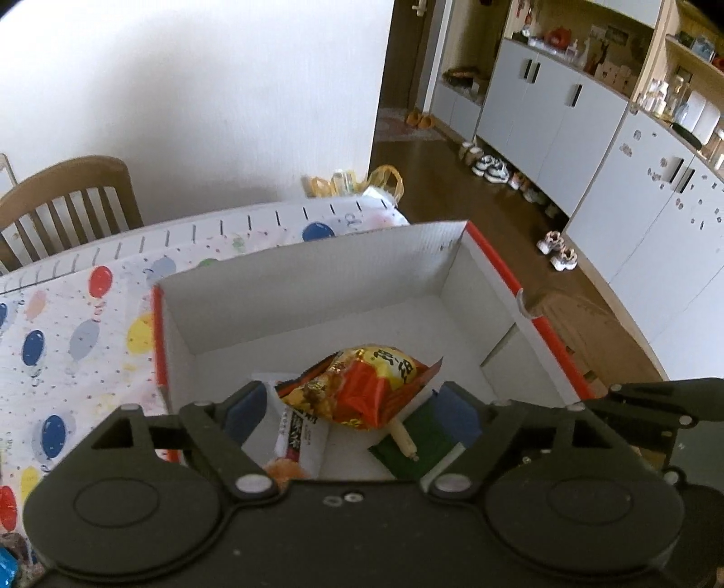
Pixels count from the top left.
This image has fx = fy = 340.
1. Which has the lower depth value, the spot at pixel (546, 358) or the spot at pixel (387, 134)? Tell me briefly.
Looks like the spot at pixel (546, 358).
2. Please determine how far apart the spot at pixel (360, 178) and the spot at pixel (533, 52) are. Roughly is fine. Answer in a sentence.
I get 144 cm.
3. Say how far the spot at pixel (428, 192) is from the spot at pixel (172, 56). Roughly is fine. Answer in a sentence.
That's roughly 152 cm.
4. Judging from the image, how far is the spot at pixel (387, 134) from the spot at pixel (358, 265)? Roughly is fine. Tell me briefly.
Straight line: 234 cm.
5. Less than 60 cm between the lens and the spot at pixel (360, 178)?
No
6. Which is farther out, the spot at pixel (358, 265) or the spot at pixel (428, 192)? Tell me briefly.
The spot at pixel (428, 192), by depth.
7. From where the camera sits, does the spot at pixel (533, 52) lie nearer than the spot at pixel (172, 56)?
No
